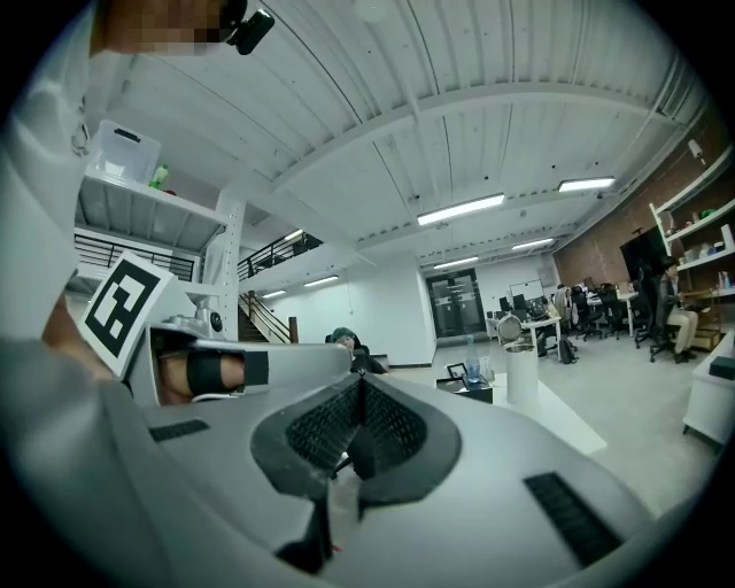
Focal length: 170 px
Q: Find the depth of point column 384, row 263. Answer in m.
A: 4.53 m
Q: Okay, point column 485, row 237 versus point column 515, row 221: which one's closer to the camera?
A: point column 515, row 221
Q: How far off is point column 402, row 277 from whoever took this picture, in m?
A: 4.28 m
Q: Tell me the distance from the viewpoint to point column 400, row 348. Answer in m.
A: 4.07 m
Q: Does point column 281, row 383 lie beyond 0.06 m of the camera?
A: yes
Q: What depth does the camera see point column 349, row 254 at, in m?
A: 3.56 m
